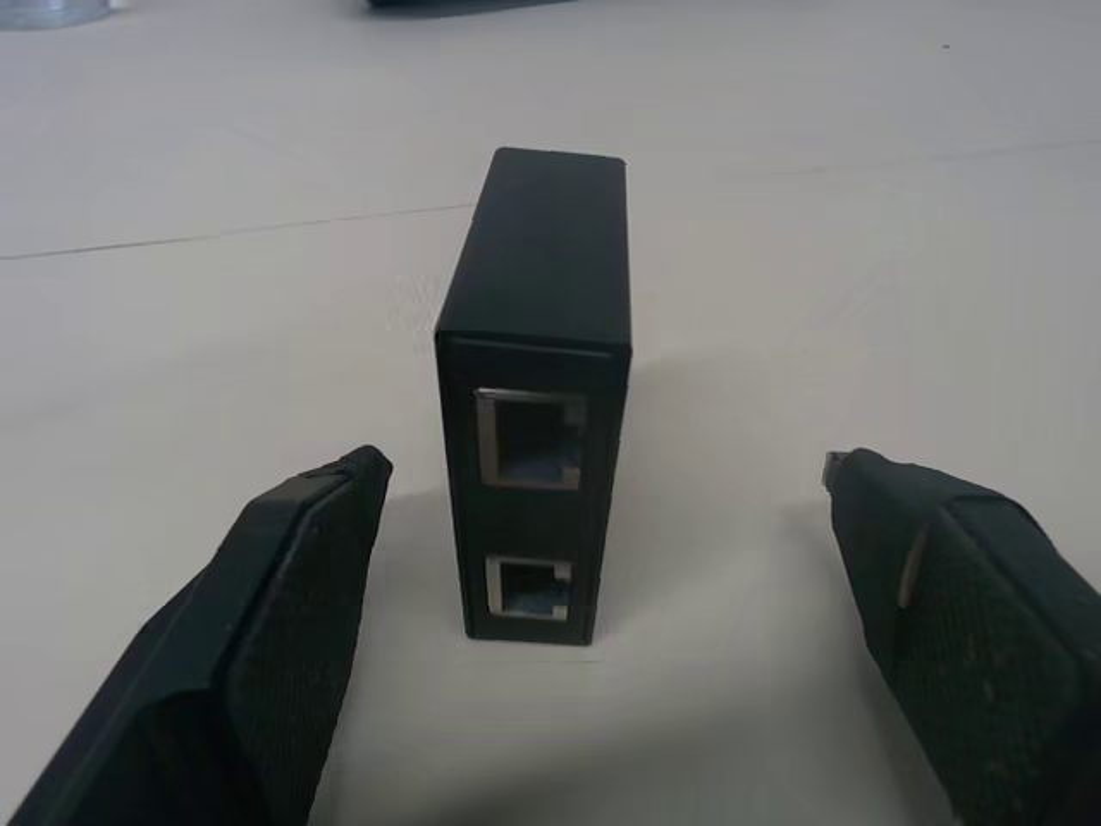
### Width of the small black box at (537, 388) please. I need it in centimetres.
2.0

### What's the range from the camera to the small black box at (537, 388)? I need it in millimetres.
69

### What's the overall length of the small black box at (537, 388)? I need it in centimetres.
7.3

